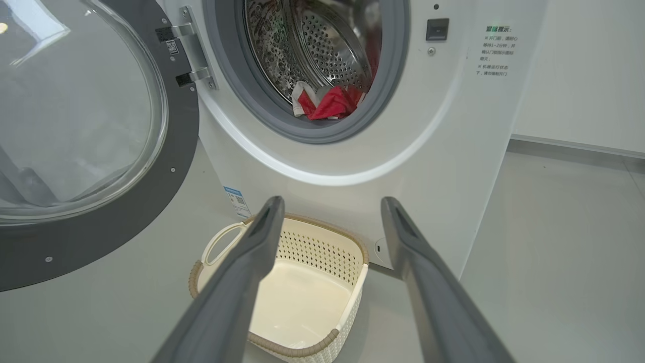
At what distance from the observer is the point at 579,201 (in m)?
0.66

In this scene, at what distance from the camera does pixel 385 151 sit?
0.38 meters

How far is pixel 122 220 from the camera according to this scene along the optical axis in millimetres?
385

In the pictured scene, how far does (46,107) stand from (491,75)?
20.66 inches

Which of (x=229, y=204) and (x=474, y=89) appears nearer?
(x=474, y=89)

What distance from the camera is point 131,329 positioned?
1.711 feet

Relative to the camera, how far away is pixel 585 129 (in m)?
0.70

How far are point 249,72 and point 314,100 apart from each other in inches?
5.19

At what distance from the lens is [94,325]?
0.54m

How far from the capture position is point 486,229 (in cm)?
63.3

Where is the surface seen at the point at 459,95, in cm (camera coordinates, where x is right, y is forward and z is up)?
(15.4, 27.7, 11.7)

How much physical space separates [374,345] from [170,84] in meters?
0.57

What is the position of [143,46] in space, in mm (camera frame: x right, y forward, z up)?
(-263, 360, 226)

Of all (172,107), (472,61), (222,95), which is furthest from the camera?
(222,95)

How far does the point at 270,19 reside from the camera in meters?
0.64

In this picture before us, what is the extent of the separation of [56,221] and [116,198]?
0.246 feet

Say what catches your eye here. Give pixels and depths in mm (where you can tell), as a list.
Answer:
- basket (303, 348)
- small blue label (234, 199): 660 mm

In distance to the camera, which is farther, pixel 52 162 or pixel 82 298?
pixel 82 298
